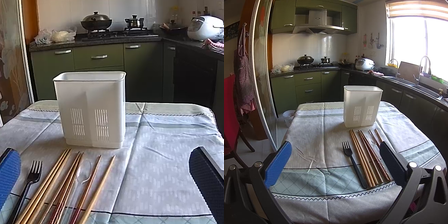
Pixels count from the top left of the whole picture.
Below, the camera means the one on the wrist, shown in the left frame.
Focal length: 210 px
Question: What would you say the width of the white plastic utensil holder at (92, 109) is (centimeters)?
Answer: approx. 14.2 cm

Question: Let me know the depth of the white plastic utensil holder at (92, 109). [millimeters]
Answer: approx. 418 mm

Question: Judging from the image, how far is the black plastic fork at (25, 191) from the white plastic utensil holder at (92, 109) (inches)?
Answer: approx. 8.2 in

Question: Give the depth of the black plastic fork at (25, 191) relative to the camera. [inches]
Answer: approx. 12.7 in

